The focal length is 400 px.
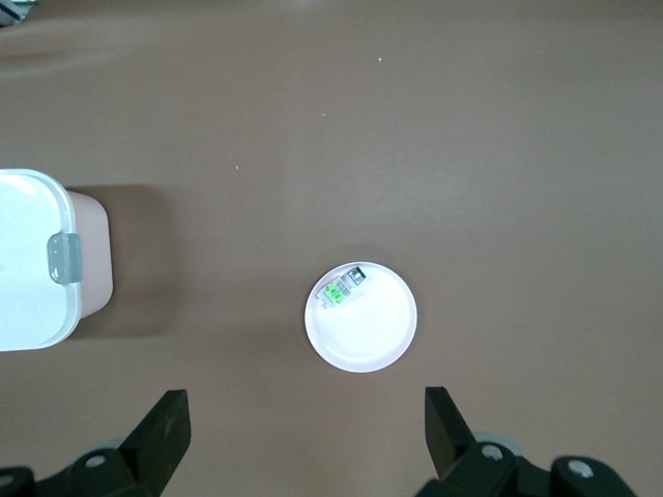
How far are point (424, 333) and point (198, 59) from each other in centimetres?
58.9

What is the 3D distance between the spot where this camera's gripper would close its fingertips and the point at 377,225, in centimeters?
52.0

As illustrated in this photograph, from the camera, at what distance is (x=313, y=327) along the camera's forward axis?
2.185ft

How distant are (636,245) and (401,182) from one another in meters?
0.41

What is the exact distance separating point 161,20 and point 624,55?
75.7cm

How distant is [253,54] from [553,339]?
692mm

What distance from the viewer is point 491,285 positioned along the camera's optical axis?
0.67 metres

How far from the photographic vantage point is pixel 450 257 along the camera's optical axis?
0.67 meters

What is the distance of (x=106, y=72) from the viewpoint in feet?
2.15

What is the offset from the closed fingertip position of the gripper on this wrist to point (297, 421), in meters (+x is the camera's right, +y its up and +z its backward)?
(-0.051, -0.237, -0.525)

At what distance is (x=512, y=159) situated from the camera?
659 millimetres

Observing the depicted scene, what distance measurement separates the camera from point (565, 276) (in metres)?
0.67

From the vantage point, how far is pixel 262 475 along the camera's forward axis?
69.6 cm

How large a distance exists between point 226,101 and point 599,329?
734 mm

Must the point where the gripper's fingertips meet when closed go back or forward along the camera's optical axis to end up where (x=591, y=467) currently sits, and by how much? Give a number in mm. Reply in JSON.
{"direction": "back", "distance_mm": 70}

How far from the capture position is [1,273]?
52.2cm

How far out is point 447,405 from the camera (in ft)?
0.43

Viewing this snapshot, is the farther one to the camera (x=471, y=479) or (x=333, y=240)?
(x=333, y=240)

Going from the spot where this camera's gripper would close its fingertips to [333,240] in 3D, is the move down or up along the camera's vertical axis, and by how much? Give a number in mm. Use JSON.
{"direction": "up", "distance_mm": 75}

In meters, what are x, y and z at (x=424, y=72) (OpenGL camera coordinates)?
(0.147, 0.289, -0.651)

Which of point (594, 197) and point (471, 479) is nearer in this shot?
point (471, 479)

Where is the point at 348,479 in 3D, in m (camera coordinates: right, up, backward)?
(0.026, -0.402, -0.695)

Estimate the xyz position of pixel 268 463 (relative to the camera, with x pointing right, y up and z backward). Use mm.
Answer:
(-113, -372, -694)

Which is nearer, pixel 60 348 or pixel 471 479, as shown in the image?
pixel 471 479

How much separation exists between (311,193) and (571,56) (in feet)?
1.57
